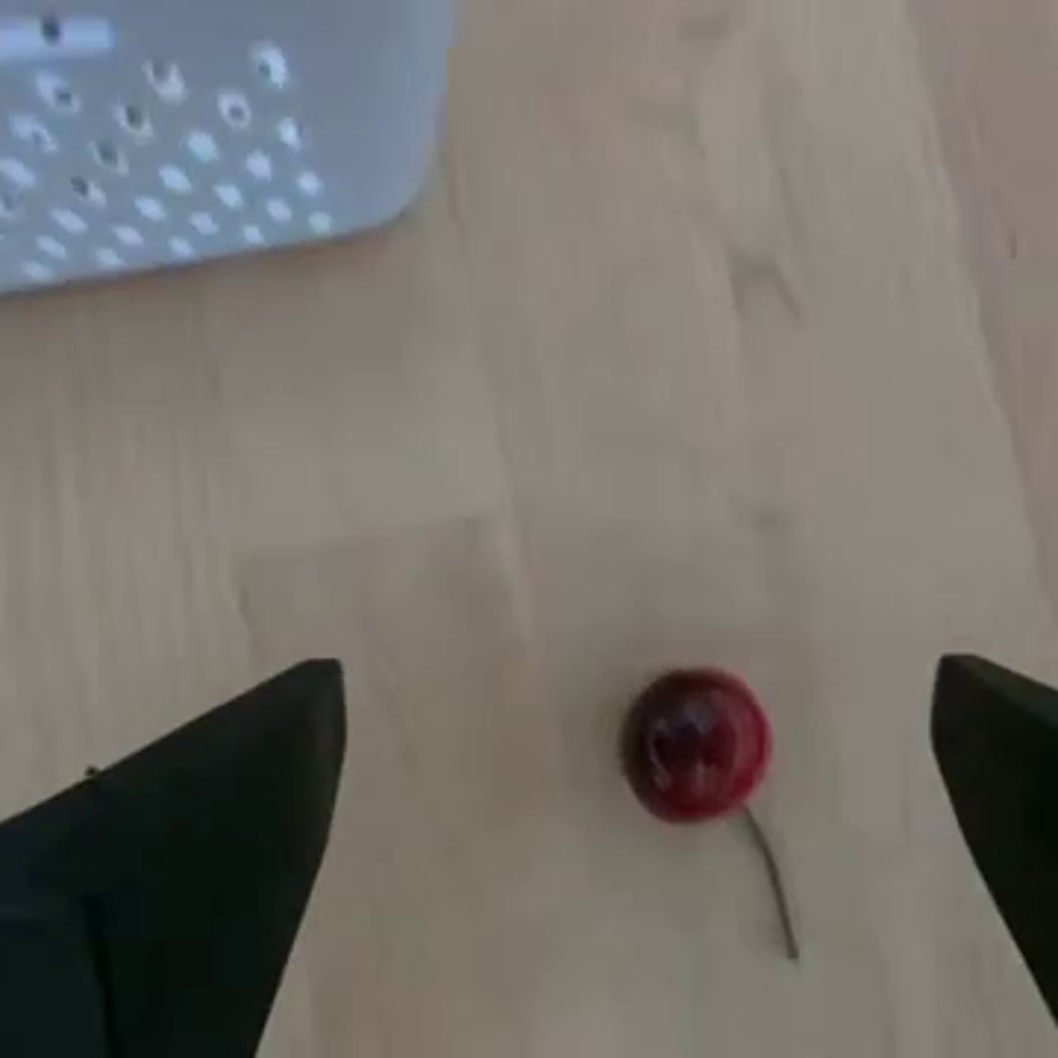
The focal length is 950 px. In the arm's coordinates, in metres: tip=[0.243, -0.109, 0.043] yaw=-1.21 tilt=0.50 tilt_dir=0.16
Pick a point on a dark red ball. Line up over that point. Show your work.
Dark red ball: pixel (695, 745)
Going straight down, the gripper lands at: (577, 683)
Gap right in the image ≈ 0.016 m
Gap up in the image ≈ -0.009 m
Image right, in the arm's axes = (cos(yaw), sin(yaw)) = (cos(-1.21), sin(-1.21)) = (0.353, -0.936)
Image up, in the arm's axes = (-sin(yaw), cos(yaw)) = (0.936, 0.353)
Move = gap right × image right + gap up × image up = 0.016 × (0.353, -0.936) + (-0.009) × (0.936, 0.353) = (-0.003, -0.018) m
Target = tip + move = (0.243, -0.109) + (-0.003, -0.018) = (0.240, -0.127) m
Distance to move = √((-0.003)² + (-0.018)²) = 0.018 m
Lined up already (within 0.02 m)? 0.018 < 0.02, so yes
